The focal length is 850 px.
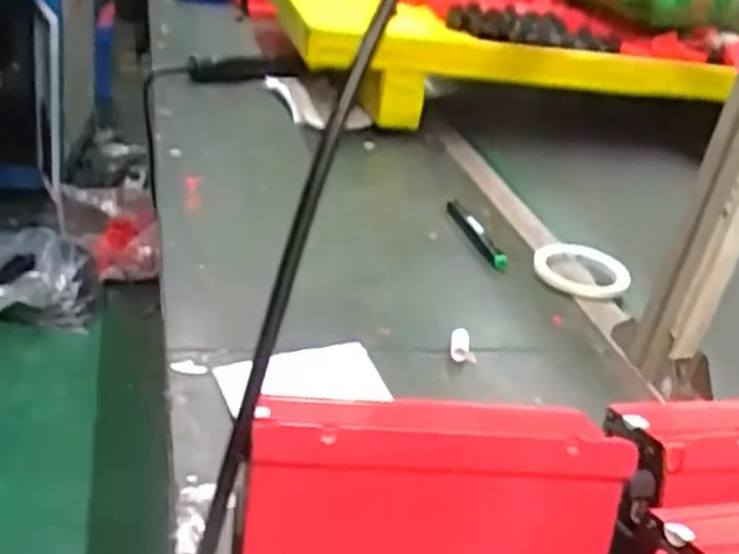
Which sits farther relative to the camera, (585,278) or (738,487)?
(585,278)

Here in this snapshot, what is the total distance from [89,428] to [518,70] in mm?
1098

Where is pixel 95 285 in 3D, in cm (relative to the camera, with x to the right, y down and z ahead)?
(-58.1, 1.8, 180.5)

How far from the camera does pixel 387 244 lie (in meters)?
0.854

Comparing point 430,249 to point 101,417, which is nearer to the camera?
point 430,249

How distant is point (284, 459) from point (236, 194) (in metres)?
0.530

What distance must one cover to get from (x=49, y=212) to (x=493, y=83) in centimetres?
121.9

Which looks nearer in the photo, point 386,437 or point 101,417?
point 386,437

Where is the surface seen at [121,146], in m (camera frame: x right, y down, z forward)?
(-0.669, -0.351, 2.294)

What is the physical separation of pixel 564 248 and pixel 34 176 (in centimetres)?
137.4

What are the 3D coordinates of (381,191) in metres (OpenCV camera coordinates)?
(0.014, -0.098, 0.972)

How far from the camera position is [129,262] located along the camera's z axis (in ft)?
6.104

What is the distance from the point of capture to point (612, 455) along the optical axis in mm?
375

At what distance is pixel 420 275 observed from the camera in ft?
2.703

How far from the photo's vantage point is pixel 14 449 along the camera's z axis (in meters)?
1.608

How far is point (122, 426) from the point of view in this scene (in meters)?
1.624

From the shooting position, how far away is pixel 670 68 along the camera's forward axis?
1.137 meters

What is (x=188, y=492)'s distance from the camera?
0.538 m

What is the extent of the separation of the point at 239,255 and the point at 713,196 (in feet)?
1.502

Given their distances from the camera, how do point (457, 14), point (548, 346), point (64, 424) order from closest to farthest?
1. point (548, 346)
2. point (457, 14)
3. point (64, 424)

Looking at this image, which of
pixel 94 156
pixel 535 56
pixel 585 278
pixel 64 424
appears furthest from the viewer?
pixel 94 156

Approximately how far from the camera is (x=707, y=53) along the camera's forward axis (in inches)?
49.00

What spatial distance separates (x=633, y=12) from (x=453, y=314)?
772 millimetres
